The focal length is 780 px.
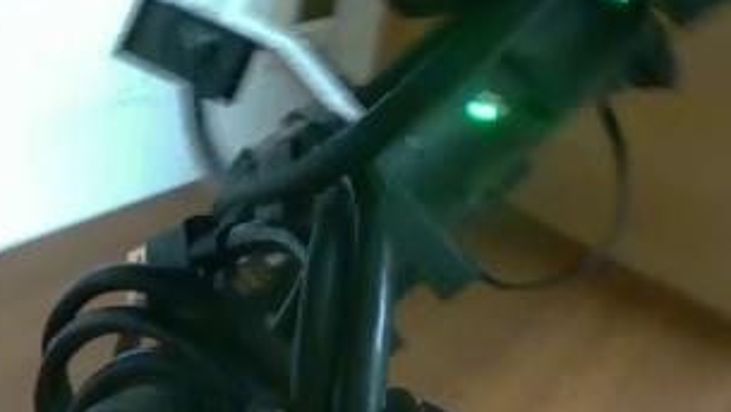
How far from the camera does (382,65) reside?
46.02 inches

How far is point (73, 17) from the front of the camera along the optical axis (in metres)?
0.710

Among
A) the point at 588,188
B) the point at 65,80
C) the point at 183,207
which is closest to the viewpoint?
the point at 65,80

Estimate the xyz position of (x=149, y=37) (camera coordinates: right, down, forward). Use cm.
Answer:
(-6.7, -5.2, 23.6)

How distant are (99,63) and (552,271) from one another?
575mm

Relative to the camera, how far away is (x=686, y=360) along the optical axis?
34.04 inches

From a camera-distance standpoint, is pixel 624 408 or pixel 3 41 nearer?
pixel 3 41

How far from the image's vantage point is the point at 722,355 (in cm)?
88.9

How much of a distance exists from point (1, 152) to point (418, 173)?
595 mm

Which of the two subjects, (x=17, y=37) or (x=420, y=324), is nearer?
(x=17, y=37)

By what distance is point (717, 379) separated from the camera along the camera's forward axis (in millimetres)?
847

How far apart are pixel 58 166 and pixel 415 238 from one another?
0.641 metres

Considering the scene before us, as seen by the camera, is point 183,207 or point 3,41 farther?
point 183,207

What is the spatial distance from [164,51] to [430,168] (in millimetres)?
91

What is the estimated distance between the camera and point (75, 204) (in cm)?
82.4

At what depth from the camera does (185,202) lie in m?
0.917

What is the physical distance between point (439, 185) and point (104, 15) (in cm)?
58.7

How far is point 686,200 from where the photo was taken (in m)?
0.948

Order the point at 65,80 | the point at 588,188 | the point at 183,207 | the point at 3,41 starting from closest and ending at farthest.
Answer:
the point at 3,41
the point at 65,80
the point at 183,207
the point at 588,188

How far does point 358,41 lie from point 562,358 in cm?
51.9

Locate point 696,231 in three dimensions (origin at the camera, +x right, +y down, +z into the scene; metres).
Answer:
(0.400, 0.030, 0.952)

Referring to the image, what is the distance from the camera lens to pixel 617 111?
0.962 metres

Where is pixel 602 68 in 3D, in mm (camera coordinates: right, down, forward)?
(76, -45, 251)
